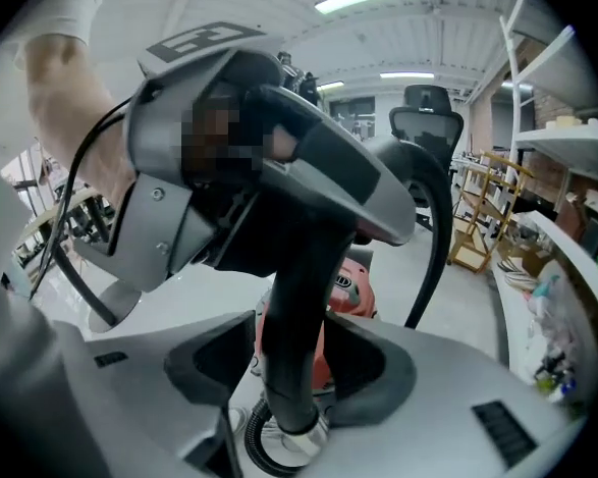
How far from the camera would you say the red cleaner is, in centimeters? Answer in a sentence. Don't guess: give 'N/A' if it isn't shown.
The red cleaner has a depth from the camera of 28.9 cm.
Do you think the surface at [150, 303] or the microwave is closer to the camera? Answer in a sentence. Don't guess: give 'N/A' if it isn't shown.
N/A
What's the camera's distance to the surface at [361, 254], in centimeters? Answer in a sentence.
The camera is separated from the surface at [361, 254] by 44.4 cm.
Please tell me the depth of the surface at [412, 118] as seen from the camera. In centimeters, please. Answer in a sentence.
Measured from the camera, the surface at [412, 118] is 74.4 cm away.
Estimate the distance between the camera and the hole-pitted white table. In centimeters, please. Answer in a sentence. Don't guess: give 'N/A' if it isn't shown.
N/A
